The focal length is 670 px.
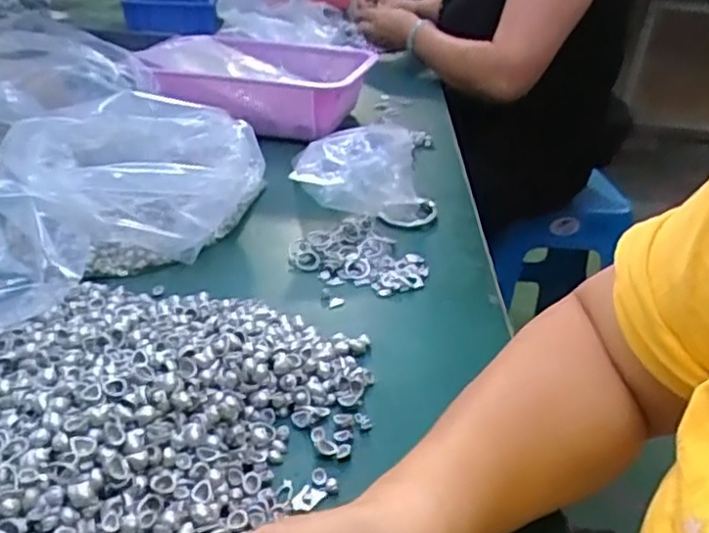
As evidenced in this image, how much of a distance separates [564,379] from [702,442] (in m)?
0.08

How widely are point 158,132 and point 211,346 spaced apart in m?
0.30

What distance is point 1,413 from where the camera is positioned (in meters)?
0.33

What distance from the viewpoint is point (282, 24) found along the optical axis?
915 mm

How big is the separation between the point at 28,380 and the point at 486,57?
0.79 metres

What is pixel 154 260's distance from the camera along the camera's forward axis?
55.0 centimetres

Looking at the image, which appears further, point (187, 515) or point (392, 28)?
point (392, 28)

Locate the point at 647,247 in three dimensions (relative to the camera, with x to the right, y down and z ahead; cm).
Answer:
(14.2, -0.9, 32.3)

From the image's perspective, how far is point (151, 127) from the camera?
63.0 cm

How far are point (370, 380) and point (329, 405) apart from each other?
3.6 cm

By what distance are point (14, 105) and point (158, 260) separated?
25.7 cm

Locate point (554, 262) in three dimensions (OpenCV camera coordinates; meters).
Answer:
(0.486, -0.011, 1.616)

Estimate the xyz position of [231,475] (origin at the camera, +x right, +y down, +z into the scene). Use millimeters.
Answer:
(-66, 112, 356)

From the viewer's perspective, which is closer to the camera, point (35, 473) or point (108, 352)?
point (35, 473)

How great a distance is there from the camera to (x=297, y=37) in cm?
90.6

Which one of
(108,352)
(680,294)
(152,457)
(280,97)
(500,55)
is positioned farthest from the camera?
(500,55)

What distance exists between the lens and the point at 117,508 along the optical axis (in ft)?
1.01

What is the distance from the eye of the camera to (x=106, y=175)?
0.50 m

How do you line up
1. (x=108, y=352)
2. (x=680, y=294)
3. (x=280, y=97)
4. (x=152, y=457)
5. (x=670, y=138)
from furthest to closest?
(x=670, y=138), (x=280, y=97), (x=108, y=352), (x=152, y=457), (x=680, y=294)

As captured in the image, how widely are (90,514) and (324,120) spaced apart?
1.912ft

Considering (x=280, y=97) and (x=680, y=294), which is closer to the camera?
(x=680, y=294)

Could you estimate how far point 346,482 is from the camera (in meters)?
0.36

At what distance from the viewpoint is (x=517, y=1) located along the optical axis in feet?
3.16
